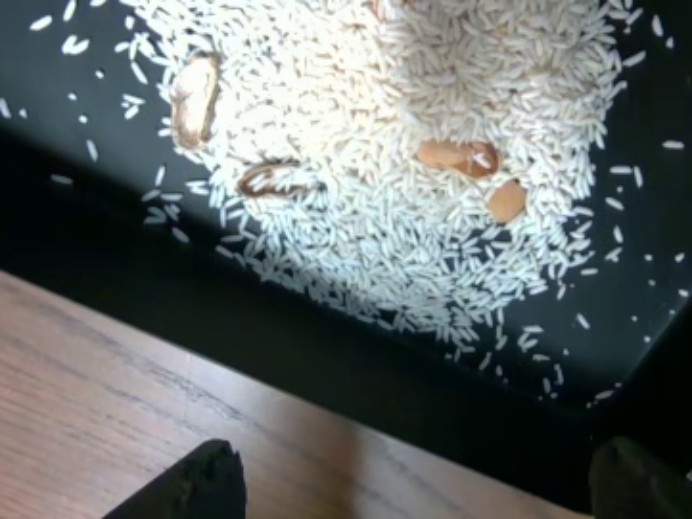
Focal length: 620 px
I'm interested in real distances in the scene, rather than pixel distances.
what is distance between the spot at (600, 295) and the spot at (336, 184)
about 97 millimeters
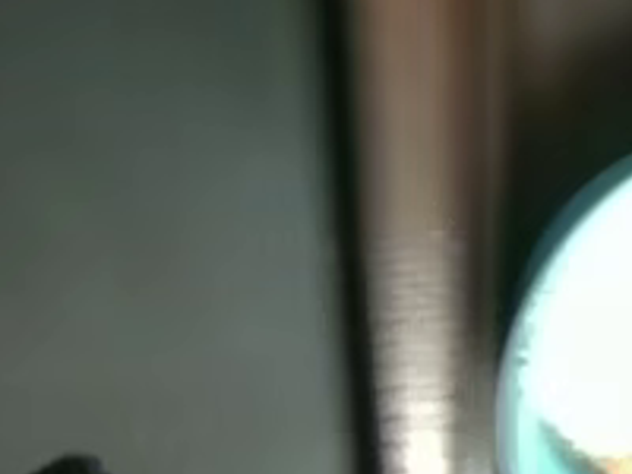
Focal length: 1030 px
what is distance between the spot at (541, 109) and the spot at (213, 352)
about 96 millimeters
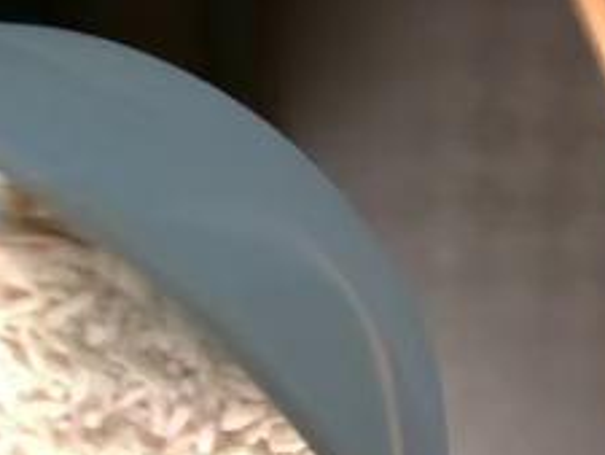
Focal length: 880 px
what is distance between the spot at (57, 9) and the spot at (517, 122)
about 103 millimeters
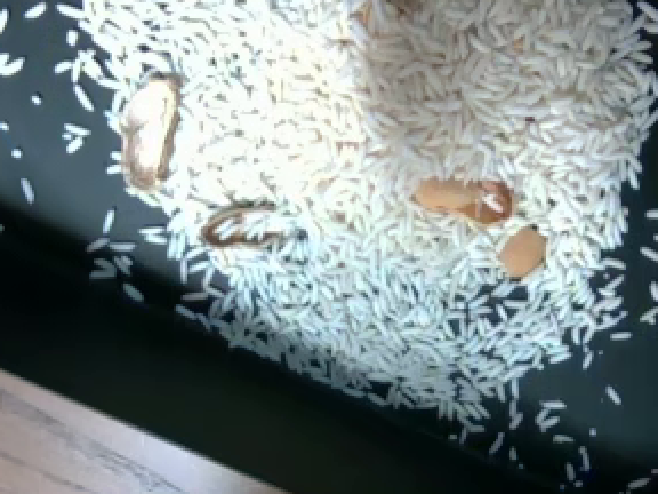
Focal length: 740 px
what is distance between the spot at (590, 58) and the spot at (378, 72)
about 51 millimeters
